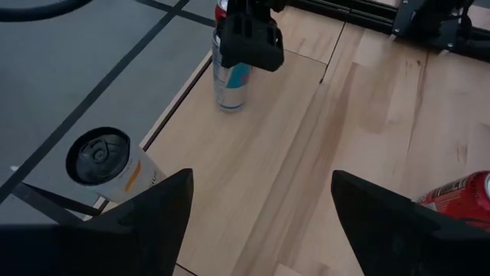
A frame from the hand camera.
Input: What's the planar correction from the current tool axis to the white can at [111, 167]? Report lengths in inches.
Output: Left 4.8 inches and down 1.4 inches
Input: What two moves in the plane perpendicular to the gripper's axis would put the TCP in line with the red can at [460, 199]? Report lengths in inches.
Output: Right 9.8 inches and down 4.4 inches
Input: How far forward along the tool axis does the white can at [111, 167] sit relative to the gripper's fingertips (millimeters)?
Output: 87 millimeters
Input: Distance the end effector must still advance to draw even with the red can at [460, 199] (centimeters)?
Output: 15.9 centimeters
